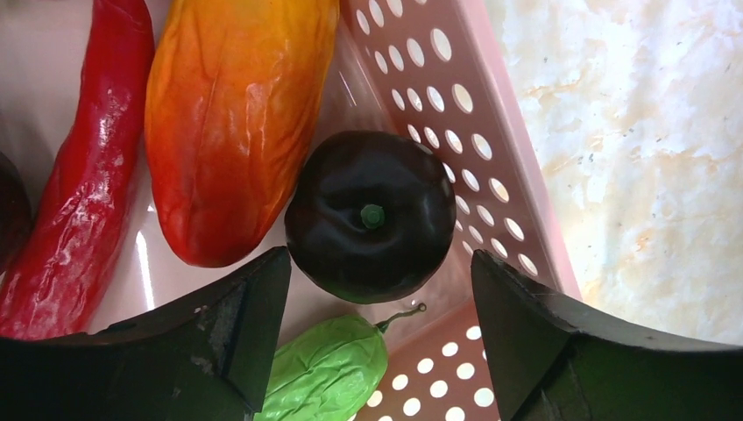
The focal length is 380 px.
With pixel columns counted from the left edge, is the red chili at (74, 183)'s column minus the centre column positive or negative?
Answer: negative
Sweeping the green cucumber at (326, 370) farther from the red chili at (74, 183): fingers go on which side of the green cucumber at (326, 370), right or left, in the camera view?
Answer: left
